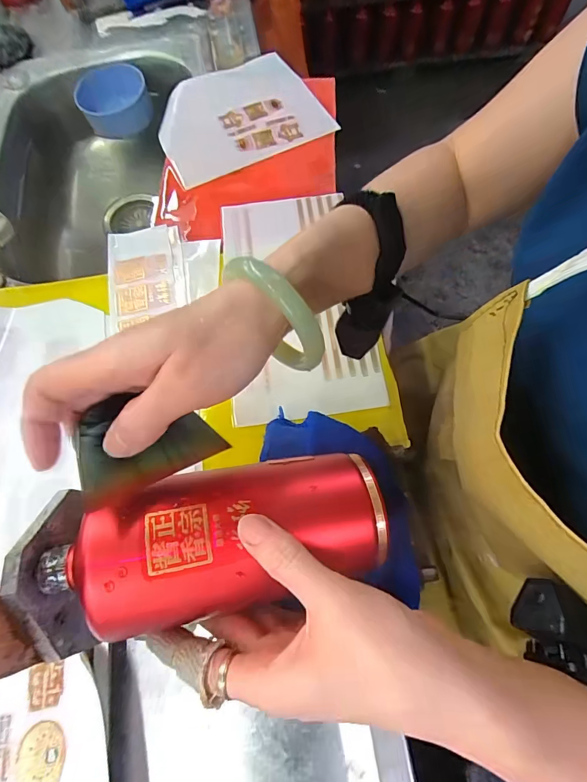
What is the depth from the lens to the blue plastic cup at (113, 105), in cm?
62.1
